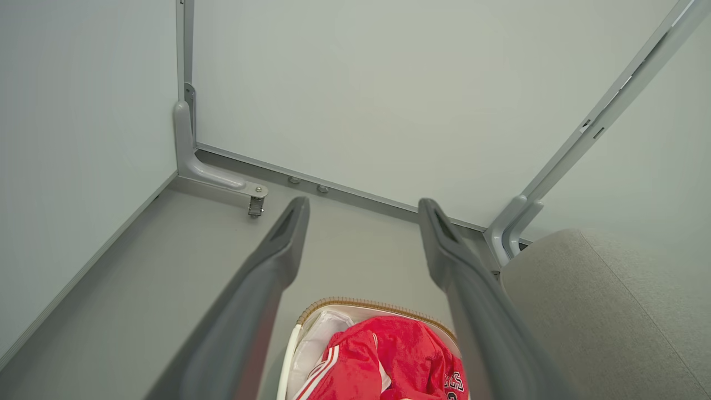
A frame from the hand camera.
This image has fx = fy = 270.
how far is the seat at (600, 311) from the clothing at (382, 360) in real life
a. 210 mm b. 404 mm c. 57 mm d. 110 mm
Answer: b
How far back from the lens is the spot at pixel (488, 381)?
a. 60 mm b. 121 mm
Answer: a
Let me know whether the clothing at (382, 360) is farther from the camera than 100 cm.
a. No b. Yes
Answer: a
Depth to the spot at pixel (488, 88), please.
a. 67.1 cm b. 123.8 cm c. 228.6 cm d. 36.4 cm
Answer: a
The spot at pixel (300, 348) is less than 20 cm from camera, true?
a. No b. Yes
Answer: a
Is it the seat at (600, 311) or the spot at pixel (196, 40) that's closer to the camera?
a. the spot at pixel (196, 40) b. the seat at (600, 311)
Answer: b
